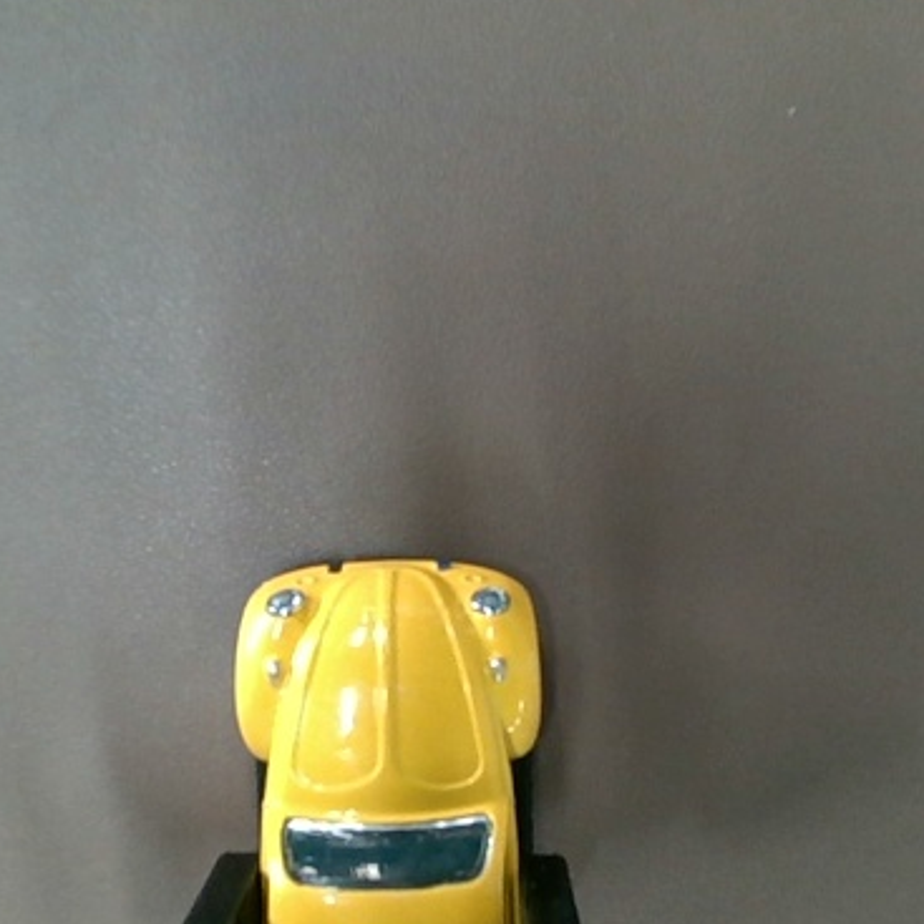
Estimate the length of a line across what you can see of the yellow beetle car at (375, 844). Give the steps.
Physical size ≈ 3.9 cm
Endpoints: (260, 844), (517, 844)
Size in the image = 517 - 260 = 257 px
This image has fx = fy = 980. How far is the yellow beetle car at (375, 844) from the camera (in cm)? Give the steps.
Distance = focal length × physical size / size in the image = 980 × 3.9 / 257 = 14.9 cm
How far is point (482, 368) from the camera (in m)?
0.17
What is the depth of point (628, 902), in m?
0.18
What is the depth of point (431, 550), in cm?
16.8
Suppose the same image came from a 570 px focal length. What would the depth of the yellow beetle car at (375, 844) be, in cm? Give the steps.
Distance = focal length × physical size / size in the image = 570 × 3.9 / 257 = 8.6 cm
